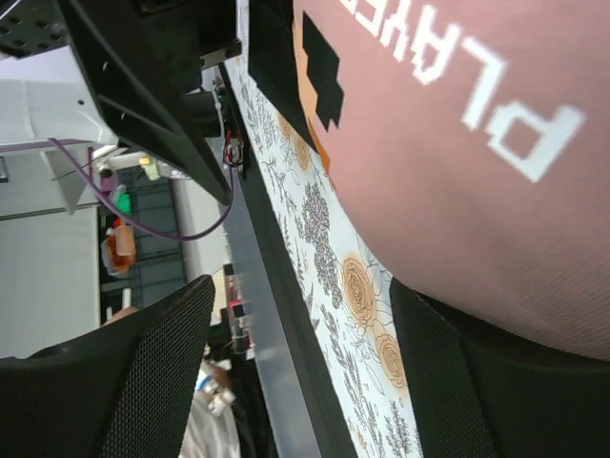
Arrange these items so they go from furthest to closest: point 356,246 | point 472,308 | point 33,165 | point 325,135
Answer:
point 33,165 > point 356,246 > point 325,135 > point 472,308

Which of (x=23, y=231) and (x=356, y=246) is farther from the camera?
(x=23, y=231)

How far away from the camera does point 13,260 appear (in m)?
2.611

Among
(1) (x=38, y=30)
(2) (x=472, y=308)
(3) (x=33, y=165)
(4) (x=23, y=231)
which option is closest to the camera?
(2) (x=472, y=308)

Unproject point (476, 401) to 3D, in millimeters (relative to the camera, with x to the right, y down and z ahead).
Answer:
(34, 33, 74)

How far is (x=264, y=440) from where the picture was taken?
3.349ft

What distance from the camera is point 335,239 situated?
0.225m

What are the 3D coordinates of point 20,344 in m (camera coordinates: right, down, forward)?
(-1.829, 0.716, 2.375)

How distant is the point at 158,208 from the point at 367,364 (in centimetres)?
274.5

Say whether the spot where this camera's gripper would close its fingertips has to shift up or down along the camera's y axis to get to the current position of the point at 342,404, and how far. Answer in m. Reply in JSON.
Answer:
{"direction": "down", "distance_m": 0.105}

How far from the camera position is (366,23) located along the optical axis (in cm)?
9.5

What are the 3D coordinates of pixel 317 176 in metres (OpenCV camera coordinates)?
(0.008, -0.035, 0.234)

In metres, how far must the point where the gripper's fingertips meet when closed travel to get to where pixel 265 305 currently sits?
0.394

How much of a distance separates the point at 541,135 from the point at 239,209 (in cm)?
56.1

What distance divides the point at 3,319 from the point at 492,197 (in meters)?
3.164

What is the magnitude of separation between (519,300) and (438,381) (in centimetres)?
3.2

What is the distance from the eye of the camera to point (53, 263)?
8.628 feet

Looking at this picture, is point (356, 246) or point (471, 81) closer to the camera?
point (471, 81)

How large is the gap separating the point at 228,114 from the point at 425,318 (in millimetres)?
445

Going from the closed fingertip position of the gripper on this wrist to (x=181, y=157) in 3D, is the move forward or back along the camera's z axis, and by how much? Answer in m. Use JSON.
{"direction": "forward", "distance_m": 0.033}

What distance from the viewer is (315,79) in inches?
5.08

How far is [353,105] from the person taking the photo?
10.9 centimetres

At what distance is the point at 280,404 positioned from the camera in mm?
564

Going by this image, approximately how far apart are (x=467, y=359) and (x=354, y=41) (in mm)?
85

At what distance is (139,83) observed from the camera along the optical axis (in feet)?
0.495

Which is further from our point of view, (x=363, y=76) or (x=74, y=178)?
(x=74, y=178)

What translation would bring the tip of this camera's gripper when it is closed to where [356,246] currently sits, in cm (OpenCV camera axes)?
(2.9, -1.2, 4.9)
